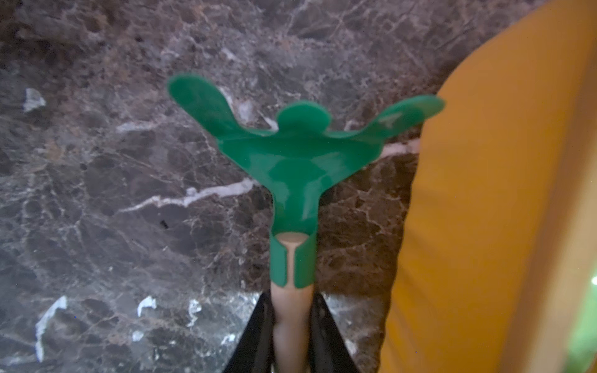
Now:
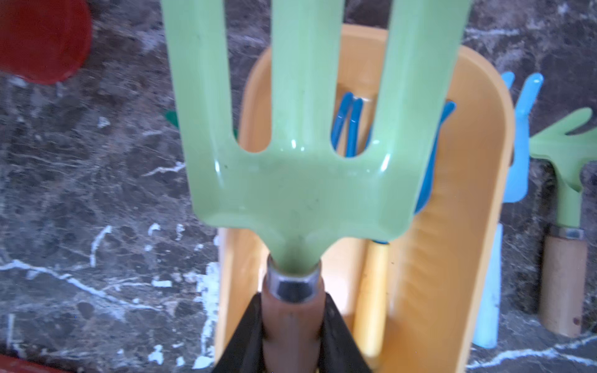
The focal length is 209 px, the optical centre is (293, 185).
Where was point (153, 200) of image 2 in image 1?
[142, 257]
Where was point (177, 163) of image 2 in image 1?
[188, 190]
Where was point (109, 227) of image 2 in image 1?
[64, 300]
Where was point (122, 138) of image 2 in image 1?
[75, 136]
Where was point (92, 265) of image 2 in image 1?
[39, 358]
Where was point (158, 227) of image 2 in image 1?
[153, 302]
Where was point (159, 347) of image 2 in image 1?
out of view
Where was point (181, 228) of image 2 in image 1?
[196, 308]
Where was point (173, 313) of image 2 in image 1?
out of view
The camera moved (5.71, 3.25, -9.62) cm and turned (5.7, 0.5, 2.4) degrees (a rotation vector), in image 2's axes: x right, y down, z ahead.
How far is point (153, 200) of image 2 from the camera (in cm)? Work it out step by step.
Same point in image 1: (142, 257)
Lens distortion: small
With the camera's turn undone = (142, 257) rotated by (-5.7, -0.5, -2.4) degrees = (136, 288)
Parallax in y = 288 - 200 = 88 px
Pixels from centre = 288 - 185 = 103 px
Depth = (focal length × move down - pixels from centre × move ahead) / parallax = (209 × 3.25 - 103 × (-9.62)) / 88 = (679.25 - (-990.86)) / 88 = 1670.11 / 88 = 19.0 cm
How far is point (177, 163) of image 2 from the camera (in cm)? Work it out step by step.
Same point in image 1: (188, 190)
Lens distortion: small
With the camera's turn undone = (188, 190) rotated by (-5.7, -0.5, -2.4) degrees = (186, 215)
Parallax in y = 215 - 163 = 52 px
Pixels from centre = 215 - 185 = 30 px
Depth = (focal length × move down - pixels from centre × move ahead) / parallax = (209 × 3.25 - 30 × (-9.62)) / 52 = (679.25 - (-288.6)) / 52 = 967.85 / 52 = 18.6 cm
